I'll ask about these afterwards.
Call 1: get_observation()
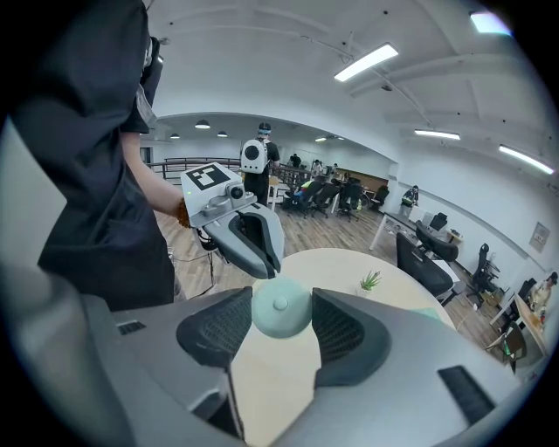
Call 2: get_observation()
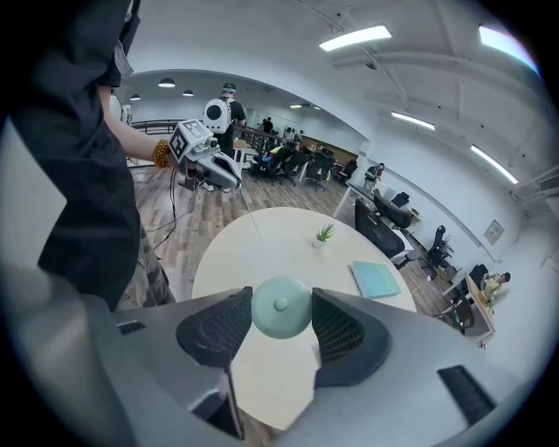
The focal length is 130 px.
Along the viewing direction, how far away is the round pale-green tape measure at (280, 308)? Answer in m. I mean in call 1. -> 0.09 m from the camera.
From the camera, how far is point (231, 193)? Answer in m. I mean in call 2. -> Point (231, 193) sits about 2.28 m away.
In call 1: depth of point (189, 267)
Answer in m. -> About 1.35 m from the camera.
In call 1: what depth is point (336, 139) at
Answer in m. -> 4.93 m.
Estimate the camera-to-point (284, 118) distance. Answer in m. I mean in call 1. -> It's about 2.74 m away.
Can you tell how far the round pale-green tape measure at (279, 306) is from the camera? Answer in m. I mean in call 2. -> Roughly 0.09 m from the viewpoint.
